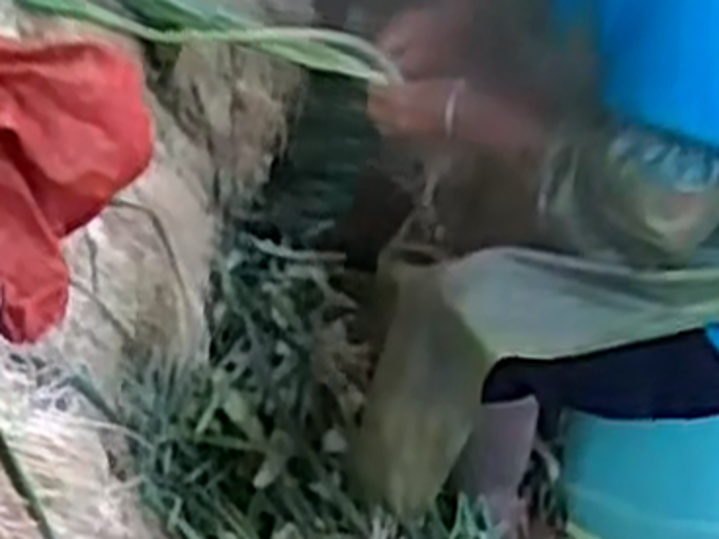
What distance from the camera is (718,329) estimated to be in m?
1.62

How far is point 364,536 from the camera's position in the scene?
1568mm

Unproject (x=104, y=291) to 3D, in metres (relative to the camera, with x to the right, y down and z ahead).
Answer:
(-0.247, 0.022, 1.492)

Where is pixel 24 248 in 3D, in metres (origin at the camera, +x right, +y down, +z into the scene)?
(-0.193, -0.012, 0.887)

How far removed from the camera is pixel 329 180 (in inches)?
111.05

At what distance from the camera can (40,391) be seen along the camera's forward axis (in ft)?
2.83

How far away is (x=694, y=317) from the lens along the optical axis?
159.5 cm

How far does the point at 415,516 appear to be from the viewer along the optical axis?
1.54 meters

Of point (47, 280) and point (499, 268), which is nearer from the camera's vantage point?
point (47, 280)

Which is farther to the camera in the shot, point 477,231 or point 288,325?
point 288,325

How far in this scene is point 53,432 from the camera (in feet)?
2.84

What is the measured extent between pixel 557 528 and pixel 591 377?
37.3cm

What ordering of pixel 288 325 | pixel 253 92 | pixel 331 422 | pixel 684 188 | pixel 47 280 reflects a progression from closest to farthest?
pixel 47 280, pixel 684 188, pixel 331 422, pixel 288 325, pixel 253 92

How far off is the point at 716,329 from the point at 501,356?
286 millimetres

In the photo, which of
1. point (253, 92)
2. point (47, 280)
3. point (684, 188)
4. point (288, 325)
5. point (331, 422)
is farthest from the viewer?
point (253, 92)

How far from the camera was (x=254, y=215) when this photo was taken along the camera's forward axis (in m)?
2.55

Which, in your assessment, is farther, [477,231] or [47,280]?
[477,231]

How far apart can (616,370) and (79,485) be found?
77.6 cm

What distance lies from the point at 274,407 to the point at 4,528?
929 mm

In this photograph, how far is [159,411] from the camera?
1.75 m

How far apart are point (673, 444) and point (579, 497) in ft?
0.60

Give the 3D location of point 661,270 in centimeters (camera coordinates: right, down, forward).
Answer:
(29.3, 0.2, 153.3)

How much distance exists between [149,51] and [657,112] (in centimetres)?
68.7
